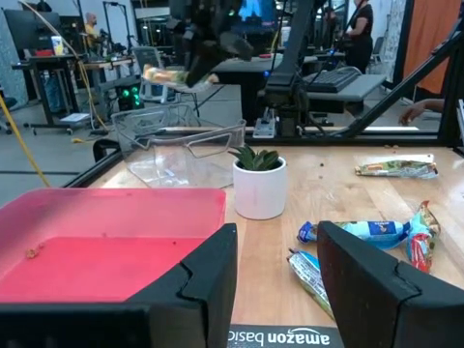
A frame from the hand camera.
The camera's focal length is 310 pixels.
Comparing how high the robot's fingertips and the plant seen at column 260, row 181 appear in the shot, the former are lower.
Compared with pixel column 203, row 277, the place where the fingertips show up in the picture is higher.
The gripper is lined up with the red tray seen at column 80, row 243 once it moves 8.9 inches left and 6.4 inches down.
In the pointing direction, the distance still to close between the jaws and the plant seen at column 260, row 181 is 11.6 inches.
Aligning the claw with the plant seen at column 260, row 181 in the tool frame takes 0.3 inches right and 3.6 inches down.
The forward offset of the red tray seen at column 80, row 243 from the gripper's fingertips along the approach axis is 9.9 inches.
